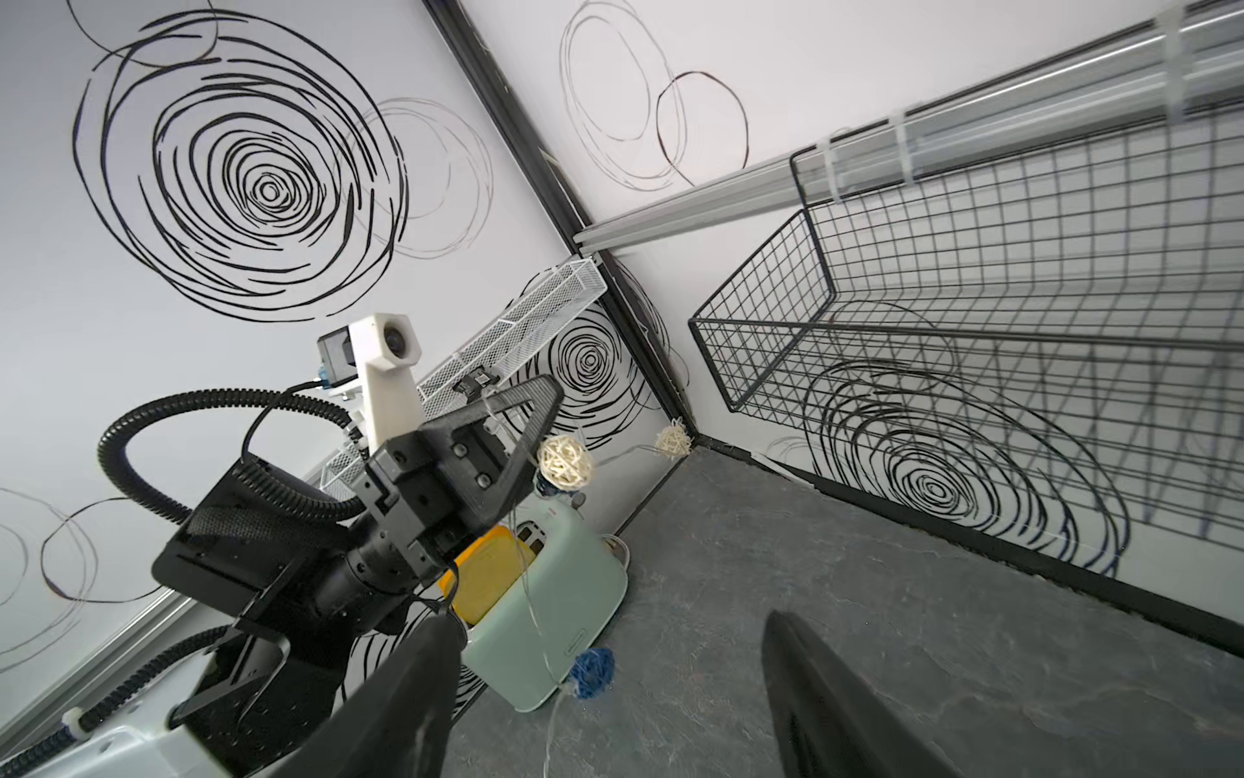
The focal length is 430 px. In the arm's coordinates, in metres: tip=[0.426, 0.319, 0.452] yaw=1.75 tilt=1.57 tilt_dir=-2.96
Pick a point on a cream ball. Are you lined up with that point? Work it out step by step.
Cream ball: pixel (568, 461)
Spot straight below the gripper: below the image
Error right in the image: about -0.049 m
Error up in the image: about 0.135 m
Image right, in the arm's axes = (cos(yaw), sin(yaw)) = (cos(1.75), sin(1.75)) = (-0.178, 0.984)
Image up, in the arm's axes = (-sin(yaw), cos(yaw)) = (-0.984, -0.178)
Move = error right * image right + error up * image up = -0.049 * (-0.178, 0.984) + 0.135 * (-0.984, -0.178) = (-0.124, -0.072) m
Goal = tip + move = (0.426, 0.319) + (-0.124, -0.072) = (0.302, 0.247) m
Length of the move = sqrt((-0.124)^2 + (-0.072)^2) = 0.143 m
Lined up (within 0.02 m)? 0.143 >= 0.02, so no
